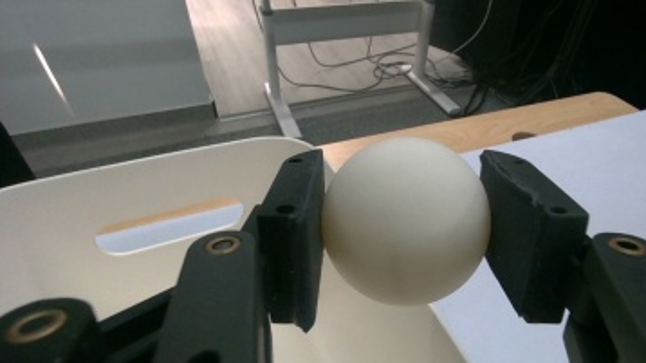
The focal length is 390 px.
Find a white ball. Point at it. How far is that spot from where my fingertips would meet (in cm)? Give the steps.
Where the fingertips would meet: at (394, 199), depth ≈ 10.8 cm
White ball: at (405, 214), depth ≈ 9.8 cm
Ahead = object depth - fingertip depth = 9.8 - 10.8 = -1.0 cm
Right of the fingertips ≈ 0.2 cm
Down from the fingertips ≈ 0.4 cm
Distance = √(ahead² + right² + down²) = √((-1.0)² + 0.2² + 0.4²) = 1.1 cm
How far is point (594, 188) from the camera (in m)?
0.458
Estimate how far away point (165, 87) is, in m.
1.620
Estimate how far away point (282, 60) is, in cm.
224.4
